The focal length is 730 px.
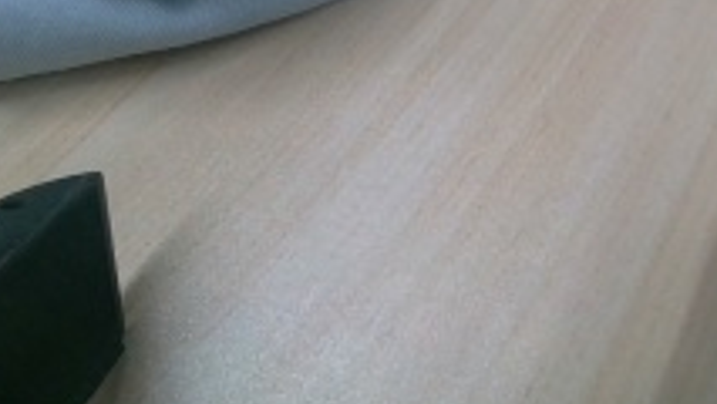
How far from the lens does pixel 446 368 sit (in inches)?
3.70

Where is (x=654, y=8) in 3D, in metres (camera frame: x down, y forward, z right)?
(-0.034, 0.125, 0.053)

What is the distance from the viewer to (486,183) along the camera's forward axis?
4.25 inches

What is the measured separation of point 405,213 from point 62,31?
0.198 ft

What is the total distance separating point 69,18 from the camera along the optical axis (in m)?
0.11

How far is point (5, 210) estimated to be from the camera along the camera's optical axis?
77 mm

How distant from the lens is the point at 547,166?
0.11 metres

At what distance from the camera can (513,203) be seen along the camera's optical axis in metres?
0.11

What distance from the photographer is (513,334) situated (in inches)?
3.78

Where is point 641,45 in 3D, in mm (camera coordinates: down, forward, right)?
(-27, 120, 48)

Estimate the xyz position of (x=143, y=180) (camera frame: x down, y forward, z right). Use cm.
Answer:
(-0.3, 11.1, -3.2)

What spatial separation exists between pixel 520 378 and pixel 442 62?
54 mm

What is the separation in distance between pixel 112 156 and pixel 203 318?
0.03 metres

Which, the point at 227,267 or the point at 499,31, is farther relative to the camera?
the point at 499,31

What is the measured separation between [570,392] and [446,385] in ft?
0.05

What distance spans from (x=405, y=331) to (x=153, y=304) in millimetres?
34

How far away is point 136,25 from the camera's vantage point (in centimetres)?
11.6

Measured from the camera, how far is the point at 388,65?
12.0cm

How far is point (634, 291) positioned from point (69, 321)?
0.230ft

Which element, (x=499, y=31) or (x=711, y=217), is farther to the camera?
(x=499, y=31)

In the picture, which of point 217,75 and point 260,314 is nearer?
point 260,314
